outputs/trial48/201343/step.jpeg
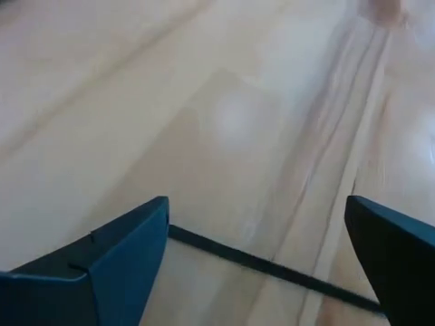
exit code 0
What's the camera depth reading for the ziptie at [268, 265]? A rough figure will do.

Around 116 millimetres.

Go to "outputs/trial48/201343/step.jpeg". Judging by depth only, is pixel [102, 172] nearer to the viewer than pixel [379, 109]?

Yep.

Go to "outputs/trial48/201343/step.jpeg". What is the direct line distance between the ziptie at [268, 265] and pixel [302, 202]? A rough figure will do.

Around 35 millimetres.

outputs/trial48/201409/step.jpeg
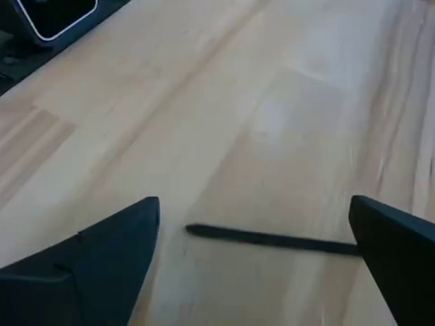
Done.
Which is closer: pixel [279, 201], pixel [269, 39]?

Pixel [279, 201].

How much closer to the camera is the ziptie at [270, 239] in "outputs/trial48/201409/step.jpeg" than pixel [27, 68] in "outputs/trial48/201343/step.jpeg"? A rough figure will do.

27 millimetres.

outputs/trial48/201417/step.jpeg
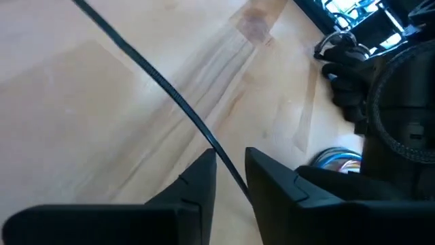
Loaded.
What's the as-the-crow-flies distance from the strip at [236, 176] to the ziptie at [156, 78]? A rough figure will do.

Around 86 millimetres.

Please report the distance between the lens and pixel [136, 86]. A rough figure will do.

Around 134 millimetres.

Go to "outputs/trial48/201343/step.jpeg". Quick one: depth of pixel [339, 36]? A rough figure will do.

Around 211 millimetres.

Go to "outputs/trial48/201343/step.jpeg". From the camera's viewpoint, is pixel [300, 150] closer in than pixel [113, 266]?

Nope.

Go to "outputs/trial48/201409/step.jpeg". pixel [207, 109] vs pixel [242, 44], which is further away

Pixel [242, 44].

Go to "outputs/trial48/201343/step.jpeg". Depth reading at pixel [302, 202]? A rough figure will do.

Around 133 millimetres.

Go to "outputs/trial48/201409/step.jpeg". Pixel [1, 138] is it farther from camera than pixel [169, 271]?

Yep.

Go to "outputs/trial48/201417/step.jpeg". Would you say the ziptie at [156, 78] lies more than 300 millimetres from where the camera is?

Nope.

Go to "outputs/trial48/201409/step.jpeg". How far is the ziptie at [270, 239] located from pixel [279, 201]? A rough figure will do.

Around 18 millimetres.

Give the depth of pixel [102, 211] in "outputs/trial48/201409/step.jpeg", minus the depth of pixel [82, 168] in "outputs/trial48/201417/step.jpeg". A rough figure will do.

24 millimetres.

